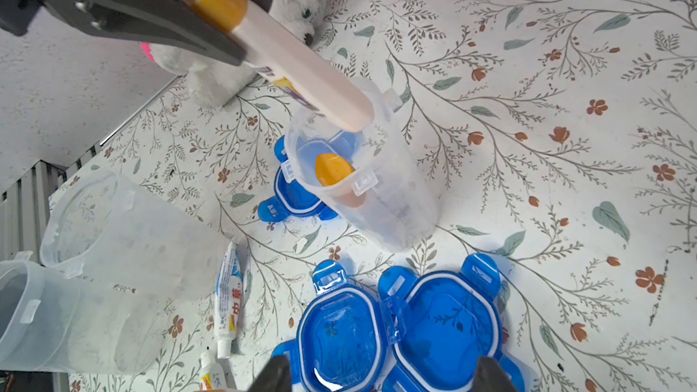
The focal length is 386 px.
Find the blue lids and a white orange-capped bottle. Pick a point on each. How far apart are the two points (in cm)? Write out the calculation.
Blue lids: pixel (438, 331), depth: about 30.6 cm
White orange-capped bottle: pixel (300, 68), depth: about 18.5 cm
Gap across the image: about 18.8 cm
Depth gap = 30.6 - 18.5 = 12.1 cm
Total distance = sqrt(gap across the image^2 + depth gap^2) = sqrt(18.8^2 + 12.1^2) = 22.4 cm
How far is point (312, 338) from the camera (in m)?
0.34
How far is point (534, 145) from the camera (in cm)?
35.2
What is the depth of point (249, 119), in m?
0.51
